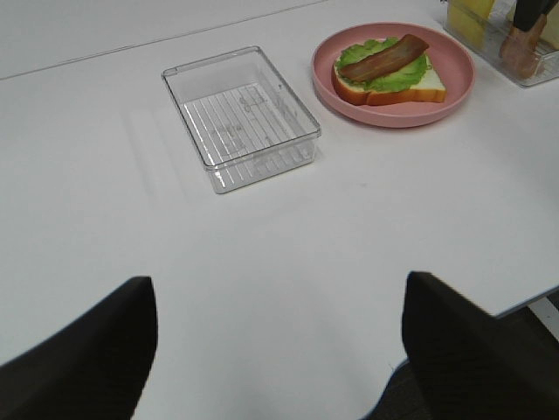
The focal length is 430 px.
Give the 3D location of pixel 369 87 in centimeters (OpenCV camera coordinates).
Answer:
(11.5, -13.1, 54.6)

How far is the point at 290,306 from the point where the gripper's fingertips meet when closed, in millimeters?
273

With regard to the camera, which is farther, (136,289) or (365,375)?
(365,375)

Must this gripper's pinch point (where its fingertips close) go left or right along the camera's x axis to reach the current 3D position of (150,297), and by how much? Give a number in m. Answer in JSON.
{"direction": "left", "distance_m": 0.034}

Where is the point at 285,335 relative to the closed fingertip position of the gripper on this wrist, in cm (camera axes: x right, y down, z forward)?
(0.6, 9.1, 24.7)

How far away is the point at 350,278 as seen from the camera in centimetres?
40.1

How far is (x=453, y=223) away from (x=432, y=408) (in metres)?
0.364

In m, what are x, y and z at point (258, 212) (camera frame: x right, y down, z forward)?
(-0.021, 0.022, 0.456)

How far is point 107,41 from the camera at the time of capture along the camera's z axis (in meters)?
0.686

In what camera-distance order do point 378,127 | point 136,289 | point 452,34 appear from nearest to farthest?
point 136,289 < point 378,127 < point 452,34

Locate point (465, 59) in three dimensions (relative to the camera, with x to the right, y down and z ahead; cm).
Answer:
(24.6, -17.1, 56.9)

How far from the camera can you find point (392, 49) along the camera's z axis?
57.8 cm

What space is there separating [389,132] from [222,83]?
23.1 cm

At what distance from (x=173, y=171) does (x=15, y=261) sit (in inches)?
7.04

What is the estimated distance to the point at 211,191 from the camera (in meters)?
0.477

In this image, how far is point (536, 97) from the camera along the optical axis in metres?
0.563

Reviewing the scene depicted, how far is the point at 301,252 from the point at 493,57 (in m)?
0.413

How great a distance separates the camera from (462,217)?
0.442 m

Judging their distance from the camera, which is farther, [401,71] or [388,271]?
[401,71]

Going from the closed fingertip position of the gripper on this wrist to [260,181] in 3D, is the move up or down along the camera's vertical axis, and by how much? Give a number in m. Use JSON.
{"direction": "up", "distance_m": 0.042}

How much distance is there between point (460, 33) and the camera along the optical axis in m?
0.649

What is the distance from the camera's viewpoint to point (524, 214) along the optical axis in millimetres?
443

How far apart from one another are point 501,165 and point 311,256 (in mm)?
247

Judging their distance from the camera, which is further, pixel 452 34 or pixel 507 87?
pixel 452 34

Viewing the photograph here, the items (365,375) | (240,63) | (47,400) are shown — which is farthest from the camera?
(240,63)

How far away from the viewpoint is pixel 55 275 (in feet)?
1.358

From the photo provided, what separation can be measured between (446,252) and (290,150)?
0.188 meters
